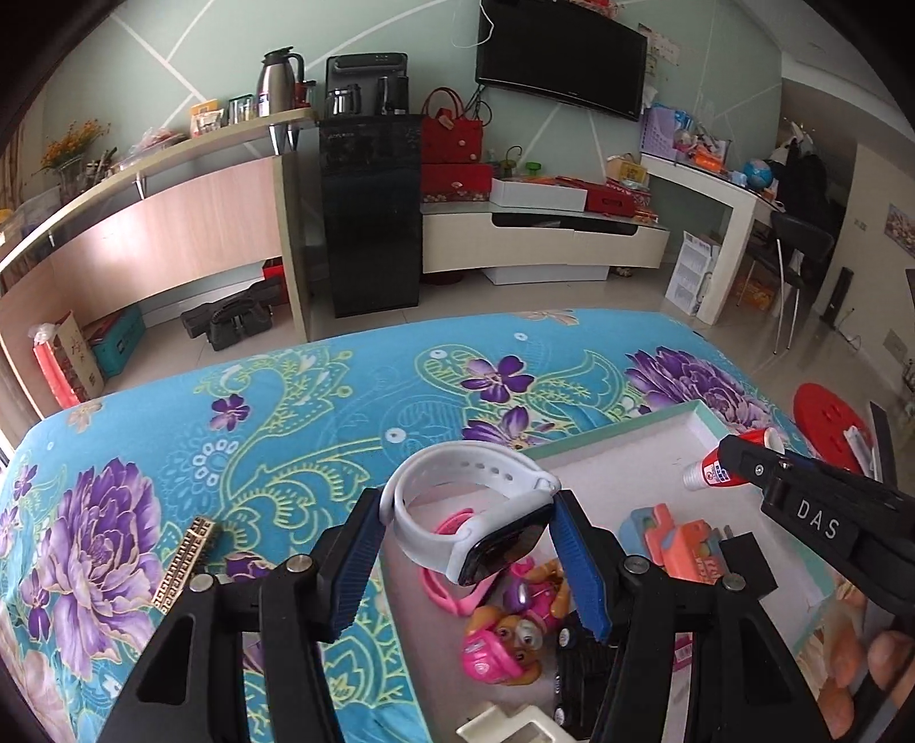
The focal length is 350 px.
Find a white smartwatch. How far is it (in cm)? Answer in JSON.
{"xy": [500, 535], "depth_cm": 9.9}
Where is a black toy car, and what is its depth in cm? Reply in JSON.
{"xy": [583, 661], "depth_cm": 13.2}
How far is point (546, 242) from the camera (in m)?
1.306
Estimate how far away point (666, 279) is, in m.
1.793
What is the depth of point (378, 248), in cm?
108.4
